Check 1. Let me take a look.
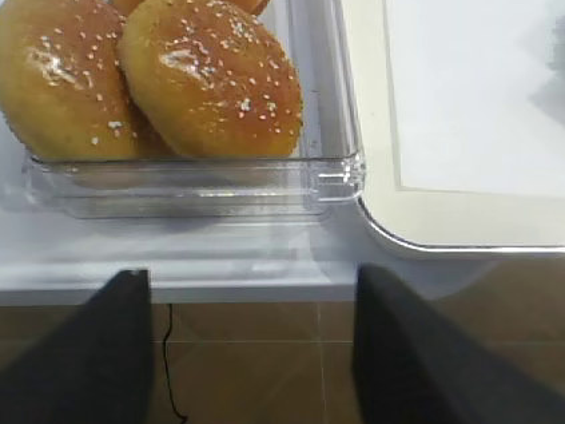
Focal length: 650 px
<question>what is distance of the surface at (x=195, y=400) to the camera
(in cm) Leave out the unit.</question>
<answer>107.6</answer>
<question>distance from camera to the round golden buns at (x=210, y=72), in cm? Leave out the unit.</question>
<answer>26.1</answer>
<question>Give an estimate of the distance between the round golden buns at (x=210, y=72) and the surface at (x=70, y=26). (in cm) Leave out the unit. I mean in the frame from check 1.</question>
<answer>5.8</answer>
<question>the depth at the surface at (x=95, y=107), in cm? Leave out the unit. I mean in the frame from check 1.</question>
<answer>25.0</answer>
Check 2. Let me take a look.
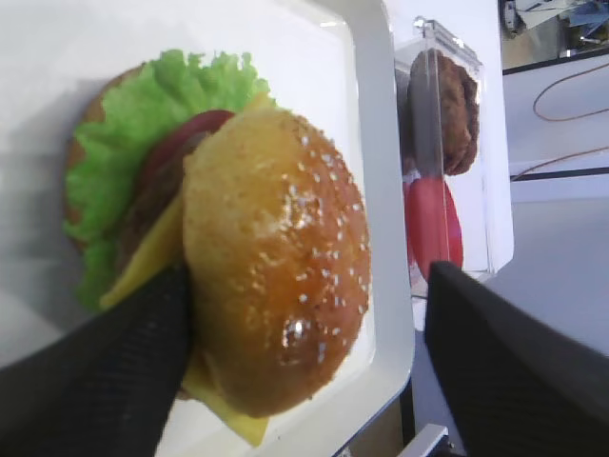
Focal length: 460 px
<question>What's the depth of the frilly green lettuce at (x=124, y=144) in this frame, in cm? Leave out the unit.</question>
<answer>13.7</answer>
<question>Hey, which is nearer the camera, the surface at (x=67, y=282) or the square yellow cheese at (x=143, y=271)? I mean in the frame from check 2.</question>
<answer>square yellow cheese at (x=143, y=271)</answer>
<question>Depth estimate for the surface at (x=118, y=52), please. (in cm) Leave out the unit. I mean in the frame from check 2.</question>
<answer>16.5</answer>
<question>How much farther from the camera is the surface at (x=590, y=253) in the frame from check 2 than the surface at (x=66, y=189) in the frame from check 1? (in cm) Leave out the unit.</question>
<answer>78.4</answer>
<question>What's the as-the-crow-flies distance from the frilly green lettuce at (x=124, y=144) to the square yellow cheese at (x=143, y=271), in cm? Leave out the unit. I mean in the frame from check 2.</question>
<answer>4.4</answer>
